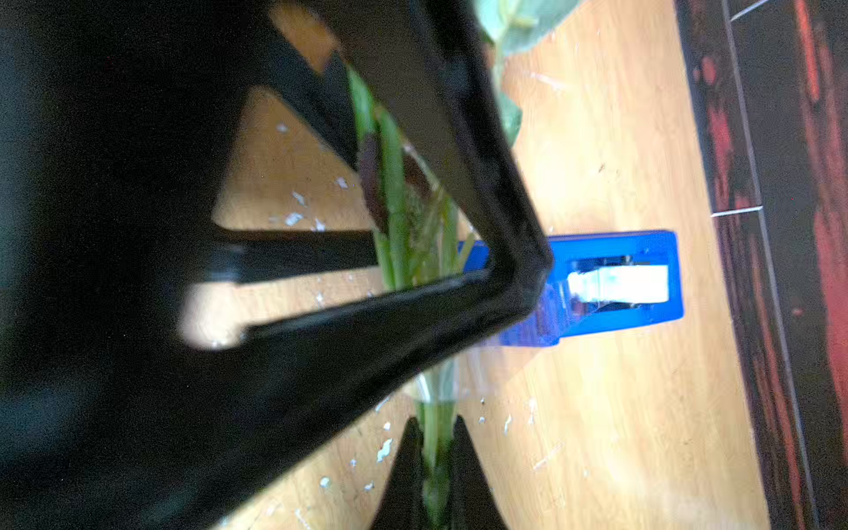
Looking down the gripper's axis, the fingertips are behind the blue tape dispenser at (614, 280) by 92 mm.
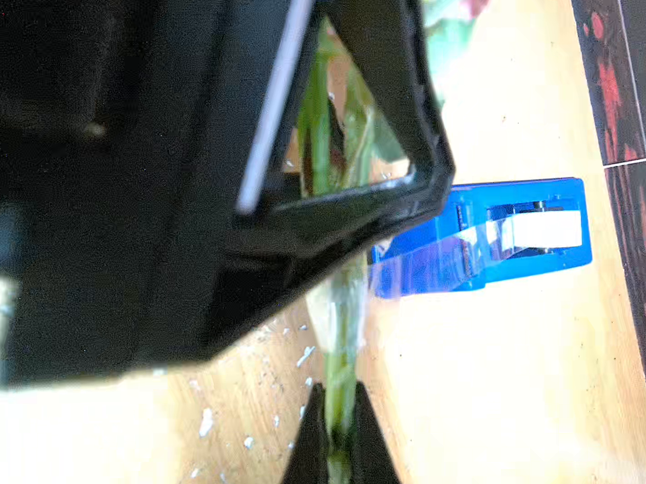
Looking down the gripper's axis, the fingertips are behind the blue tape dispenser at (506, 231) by 93 mm.
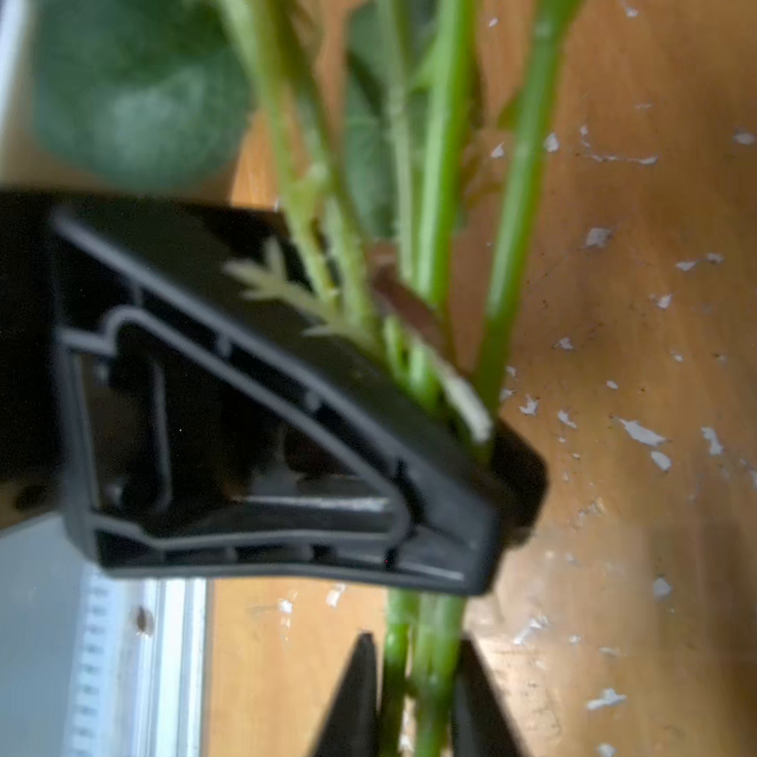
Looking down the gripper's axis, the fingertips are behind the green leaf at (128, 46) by 24 mm.
